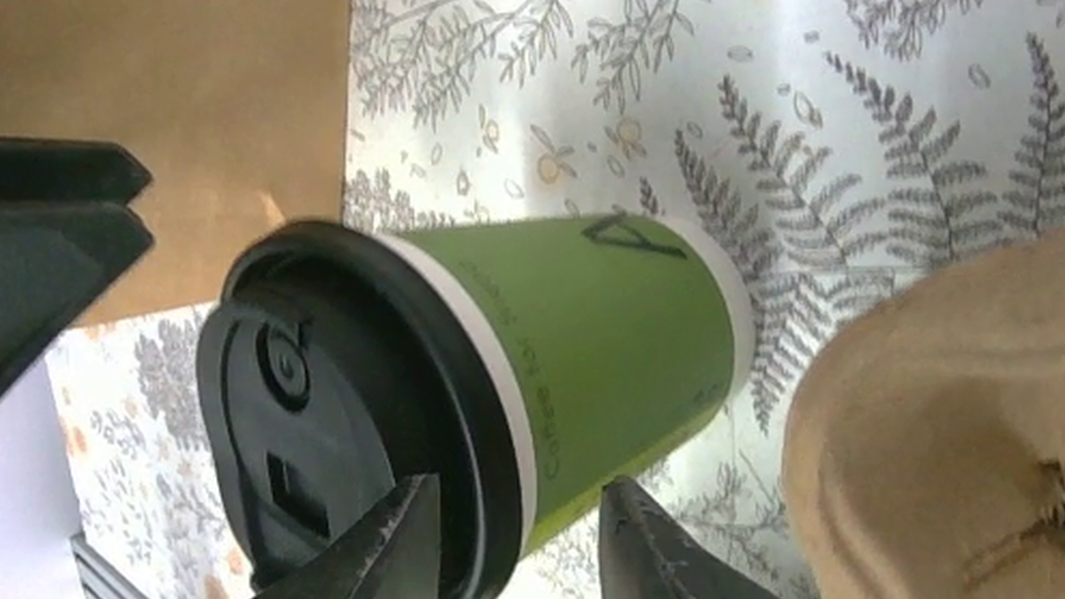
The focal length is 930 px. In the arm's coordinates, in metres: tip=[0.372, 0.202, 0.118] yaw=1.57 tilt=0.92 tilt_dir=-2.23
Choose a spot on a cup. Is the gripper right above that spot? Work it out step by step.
Cup: pixel (503, 355)
Where the gripper would land: (865, 329)
Gap right in the picture ~ -0.022 m
Gap up in the picture ~ 0.013 m (measured parallel to the ground, though from here the point appears below the landing spot)
Picture right, in the arm's axes = (cos(yaw), sin(yaw)) = (cos(1.57), sin(1.57)) = (0.001, 1.000)
Picture up, in the arm's axes = (-sin(yaw), cos(yaw)) = (-1.000, 0.001)
Move = gap right * picture right + gap up * picture up = -0.022 * (0.001, 1.000) + 0.013 * (-1.000, 0.001) = (-0.013, -0.022) m
Goal = tip + move = (0.372, 0.202) + (-0.013, -0.022) = (0.359, 0.180) m
Length of the move = sqrt((-0.013)**2 + (-0.022)**2) = 0.026 m
Lined up (within 0.02 m)? 0.026 >= 0.02, so no
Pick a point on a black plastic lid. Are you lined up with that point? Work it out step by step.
Black plastic lid: pixel (344, 387)
Where the gripper would land: (865, 329)
Gap right in the picture ~ -0.035 m
Gap up in the picture ~ 0.011 m (measured parallel to the ground, though from here the point appears below the landing spot)
Picture right, in the arm's axes = (cos(yaw), sin(yaw)) = (cos(1.57), sin(1.57)) = (0.001, 1.000)
Picture up, in the arm's axes = (-sin(yaw), cos(yaw)) = (-1.000, 0.001)
Move = gap right * picture right + gap up * picture up = -0.035 * (0.001, 1.000) + 0.011 * (-1.000, 0.001) = (-0.011, -0.035) m
Goal = tip + move = (0.372, 0.202) + (-0.011, -0.035) = (0.361, 0.167) m
Length of the move = sqrt((-0.011)**2 + (-0.035)**2) = 0.037 m
Lined up (within 0.02 m)? 0.037 >= 0.02, so no
